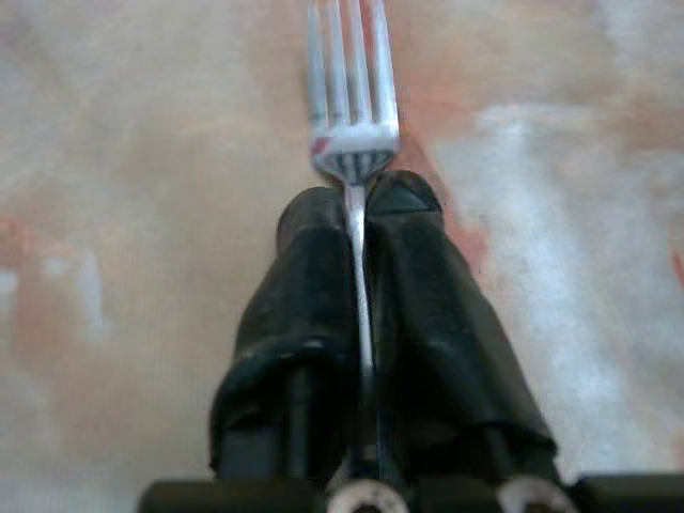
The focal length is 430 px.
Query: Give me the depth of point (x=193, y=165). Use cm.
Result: About 10.9 cm.
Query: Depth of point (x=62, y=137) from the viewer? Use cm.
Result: About 12.1 cm.
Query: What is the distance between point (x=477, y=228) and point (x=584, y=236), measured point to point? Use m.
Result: About 0.023 m.
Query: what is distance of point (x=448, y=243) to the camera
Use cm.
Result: About 8.1 cm.
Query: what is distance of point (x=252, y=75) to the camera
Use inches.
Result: About 4.7 in.
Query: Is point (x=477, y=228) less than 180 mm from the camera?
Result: Yes.
